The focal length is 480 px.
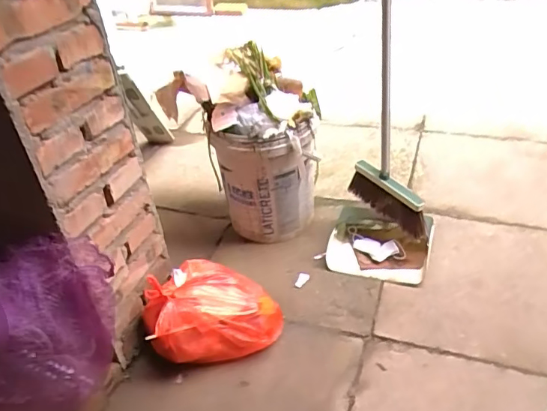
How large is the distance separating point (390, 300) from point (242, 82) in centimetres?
69.3

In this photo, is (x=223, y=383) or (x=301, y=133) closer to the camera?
(x=223, y=383)

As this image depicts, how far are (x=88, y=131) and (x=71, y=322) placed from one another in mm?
356

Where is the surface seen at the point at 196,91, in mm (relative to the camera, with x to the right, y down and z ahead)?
(-193, -285, 1203)

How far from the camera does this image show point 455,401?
101.7 cm

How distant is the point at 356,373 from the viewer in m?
1.081

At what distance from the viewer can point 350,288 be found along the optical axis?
4.238 ft

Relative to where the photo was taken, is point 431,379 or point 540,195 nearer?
point 431,379

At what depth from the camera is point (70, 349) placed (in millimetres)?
854

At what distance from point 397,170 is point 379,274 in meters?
0.562

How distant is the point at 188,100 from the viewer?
2.101m

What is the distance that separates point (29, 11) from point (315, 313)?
89.3cm

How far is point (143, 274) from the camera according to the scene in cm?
113.4

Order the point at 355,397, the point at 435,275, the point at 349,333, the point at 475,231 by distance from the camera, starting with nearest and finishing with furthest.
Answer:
1. the point at 355,397
2. the point at 349,333
3. the point at 435,275
4. the point at 475,231

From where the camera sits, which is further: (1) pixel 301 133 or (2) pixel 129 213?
(1) pixel 301 133

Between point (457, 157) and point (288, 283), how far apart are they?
0.859 m

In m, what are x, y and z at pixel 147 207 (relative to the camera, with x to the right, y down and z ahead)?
(-0.295, 0.004, 1.120)

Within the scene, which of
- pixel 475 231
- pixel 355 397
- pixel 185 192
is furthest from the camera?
pixel 185 192

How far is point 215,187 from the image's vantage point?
5.765 feet

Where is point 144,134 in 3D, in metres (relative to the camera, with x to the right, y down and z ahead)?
(-0.533, -0.294, 1.989)

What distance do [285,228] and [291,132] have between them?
1.036 ft

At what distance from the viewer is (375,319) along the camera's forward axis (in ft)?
3.933

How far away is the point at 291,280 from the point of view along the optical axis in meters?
1.326
